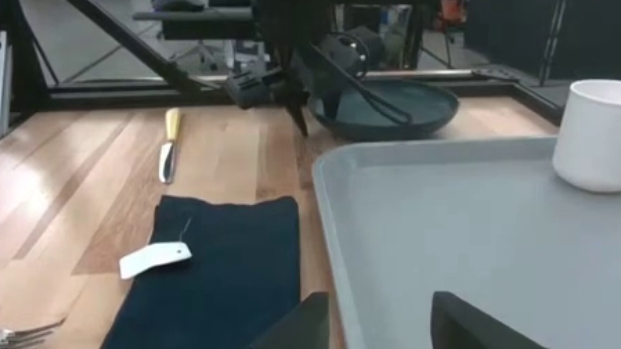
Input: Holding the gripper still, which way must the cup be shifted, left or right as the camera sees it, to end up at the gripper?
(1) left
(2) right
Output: (1)
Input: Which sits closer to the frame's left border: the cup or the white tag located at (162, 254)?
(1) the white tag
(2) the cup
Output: (1)
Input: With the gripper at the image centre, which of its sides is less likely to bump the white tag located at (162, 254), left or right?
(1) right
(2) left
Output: (1)
